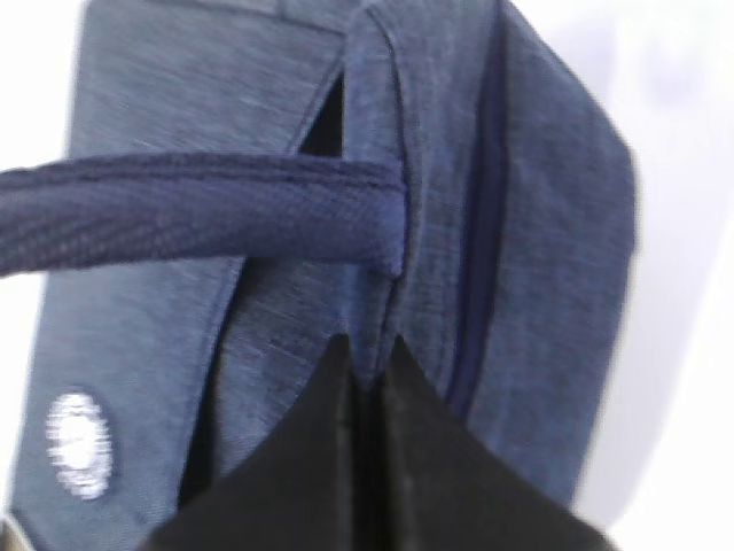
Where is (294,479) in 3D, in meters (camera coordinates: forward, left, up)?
(0.070, 0.009, -0.028)

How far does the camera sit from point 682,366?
0.778 feet

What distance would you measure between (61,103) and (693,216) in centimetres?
48.9

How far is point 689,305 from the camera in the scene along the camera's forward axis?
23.8 centimetres

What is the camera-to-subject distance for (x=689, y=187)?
0.799 ft

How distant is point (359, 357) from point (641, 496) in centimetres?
19.5

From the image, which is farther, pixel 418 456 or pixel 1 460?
pixel 1 460

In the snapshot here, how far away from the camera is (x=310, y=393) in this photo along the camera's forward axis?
9.3 centimetres

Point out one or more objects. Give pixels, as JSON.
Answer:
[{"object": "loop handle", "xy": [208, 211]}]

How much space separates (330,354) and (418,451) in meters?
0.036

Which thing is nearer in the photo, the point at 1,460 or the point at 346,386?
the point at 346,386

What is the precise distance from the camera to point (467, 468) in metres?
0.072

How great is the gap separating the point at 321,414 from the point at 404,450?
16 millimetres

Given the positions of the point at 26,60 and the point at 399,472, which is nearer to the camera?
the point at 399,472

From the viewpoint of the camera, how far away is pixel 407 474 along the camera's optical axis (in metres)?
0.071

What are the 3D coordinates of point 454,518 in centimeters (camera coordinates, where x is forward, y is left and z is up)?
(6.1, -0.9, -2.8)

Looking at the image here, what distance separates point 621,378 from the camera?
24.8cm

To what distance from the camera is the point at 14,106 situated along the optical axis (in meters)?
0.530
